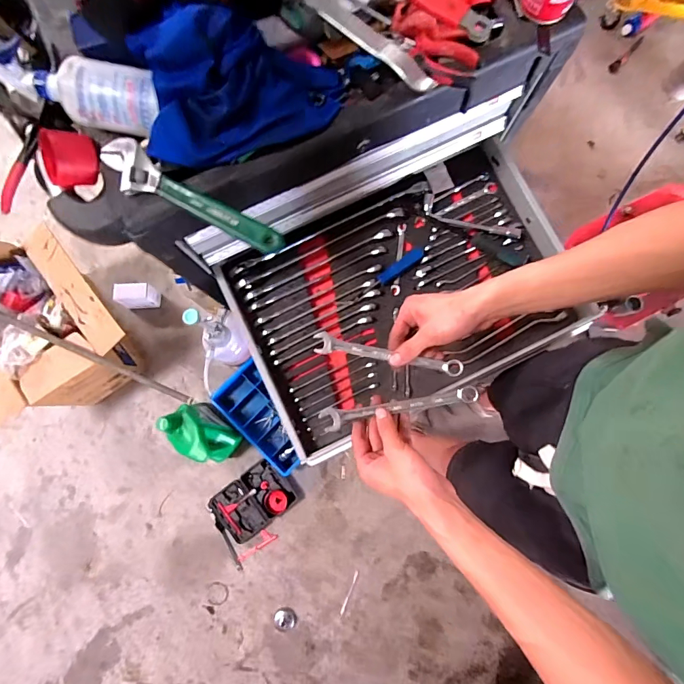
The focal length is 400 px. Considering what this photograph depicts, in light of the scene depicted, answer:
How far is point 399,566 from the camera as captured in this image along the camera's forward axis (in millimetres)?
1465

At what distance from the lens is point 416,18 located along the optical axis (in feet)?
1.722

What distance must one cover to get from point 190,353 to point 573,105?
1897 mm

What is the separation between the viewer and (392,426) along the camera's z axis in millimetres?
472

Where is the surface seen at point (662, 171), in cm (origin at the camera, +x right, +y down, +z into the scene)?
(135.2, -71.9, 169.1)

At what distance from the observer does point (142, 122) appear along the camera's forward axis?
48.4 cm

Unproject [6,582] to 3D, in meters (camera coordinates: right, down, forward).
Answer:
(-1.182, 0.847, 1.415)

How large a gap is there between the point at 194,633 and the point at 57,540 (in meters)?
0.587

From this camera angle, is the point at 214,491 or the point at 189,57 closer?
the point at 189,57

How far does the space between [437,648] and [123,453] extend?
4.356 ft

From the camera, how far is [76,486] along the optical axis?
4.851ft

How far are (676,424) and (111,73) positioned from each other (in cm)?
66.2

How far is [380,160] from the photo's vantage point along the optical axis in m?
0.674

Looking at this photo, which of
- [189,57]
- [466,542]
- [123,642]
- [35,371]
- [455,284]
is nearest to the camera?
[466,542]

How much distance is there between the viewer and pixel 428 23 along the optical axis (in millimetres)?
525

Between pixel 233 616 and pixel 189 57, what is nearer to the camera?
pixel 189 57

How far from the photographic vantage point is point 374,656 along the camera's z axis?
4.569 feet

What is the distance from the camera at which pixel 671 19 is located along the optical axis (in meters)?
1.765

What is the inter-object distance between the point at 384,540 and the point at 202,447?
0.763 metres

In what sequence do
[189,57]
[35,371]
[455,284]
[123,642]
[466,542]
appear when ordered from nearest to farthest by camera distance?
[466,542] < [189,57] < [455,284] < [35,371] < [123,642]

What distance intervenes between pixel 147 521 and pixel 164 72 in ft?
4.803

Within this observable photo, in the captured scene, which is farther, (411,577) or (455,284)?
(411,577)

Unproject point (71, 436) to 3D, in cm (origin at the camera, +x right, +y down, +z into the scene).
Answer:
(-101.7, 35.6, 150.7)
